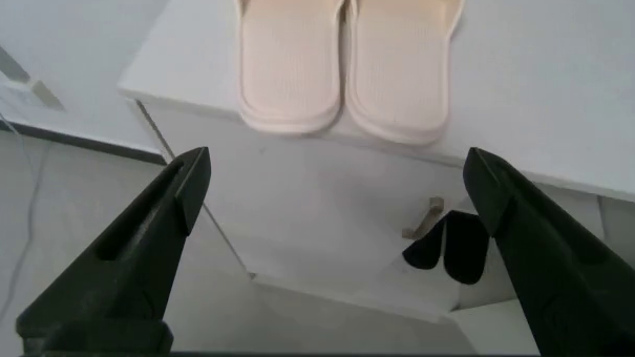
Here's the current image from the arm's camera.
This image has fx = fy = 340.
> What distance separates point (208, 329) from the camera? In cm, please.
roughly 79.8 centimetres
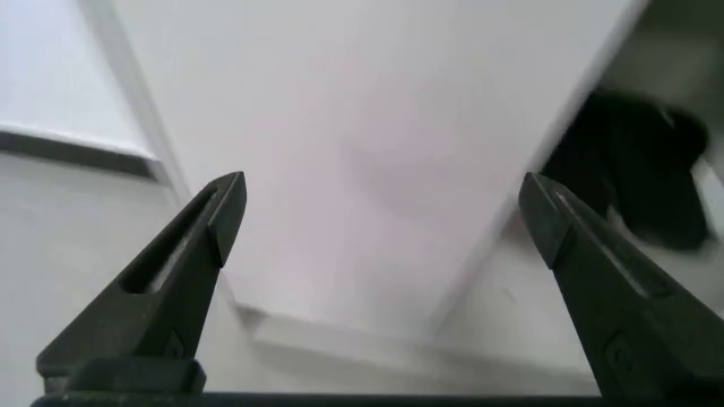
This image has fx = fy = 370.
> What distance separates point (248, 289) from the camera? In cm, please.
roughly 48.7 centimetres
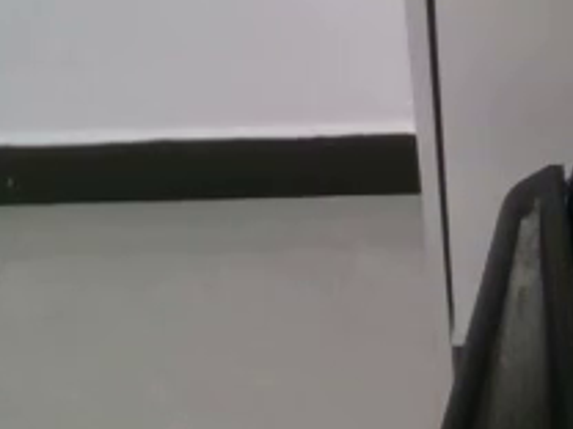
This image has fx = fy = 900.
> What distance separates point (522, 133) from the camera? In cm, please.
roughly 37.0 centimetres
